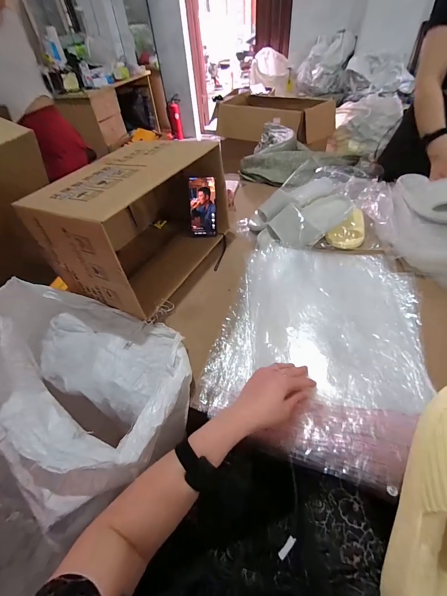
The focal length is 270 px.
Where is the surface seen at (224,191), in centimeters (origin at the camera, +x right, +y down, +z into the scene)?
(0.1, -29.9, 75.2)

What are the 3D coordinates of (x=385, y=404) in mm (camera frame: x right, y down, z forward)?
(256, 168, 425)

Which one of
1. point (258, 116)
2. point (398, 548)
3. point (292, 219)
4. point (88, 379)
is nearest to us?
point (398, 548)

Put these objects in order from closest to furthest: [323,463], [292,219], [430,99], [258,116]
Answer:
[323,463], [292,219], [430,99], [258,116]

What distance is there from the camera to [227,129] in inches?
91.59

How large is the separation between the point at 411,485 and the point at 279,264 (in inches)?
18.06

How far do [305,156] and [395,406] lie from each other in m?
0.970

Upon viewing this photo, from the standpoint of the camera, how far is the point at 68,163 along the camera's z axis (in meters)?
1.072

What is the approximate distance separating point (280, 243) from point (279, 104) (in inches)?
79.59

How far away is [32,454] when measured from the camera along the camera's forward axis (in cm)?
43.2

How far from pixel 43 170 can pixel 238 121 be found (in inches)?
75.95

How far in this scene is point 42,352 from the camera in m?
0.648

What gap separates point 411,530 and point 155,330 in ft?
1.583

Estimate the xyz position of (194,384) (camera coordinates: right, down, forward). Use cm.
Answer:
(-5.3, 15.9, 49.6)

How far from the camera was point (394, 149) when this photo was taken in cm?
101.7

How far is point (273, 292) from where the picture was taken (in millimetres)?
590

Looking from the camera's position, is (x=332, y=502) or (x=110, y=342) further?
(x=110, y=342)

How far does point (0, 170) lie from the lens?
0.685 metres

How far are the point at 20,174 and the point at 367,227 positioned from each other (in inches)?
39.18

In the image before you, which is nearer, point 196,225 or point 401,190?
point 196,225

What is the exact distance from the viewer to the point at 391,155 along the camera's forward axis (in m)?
1.029

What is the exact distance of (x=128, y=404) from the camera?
49.3 centimetres

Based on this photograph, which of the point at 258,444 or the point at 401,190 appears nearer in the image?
the point at 258,444
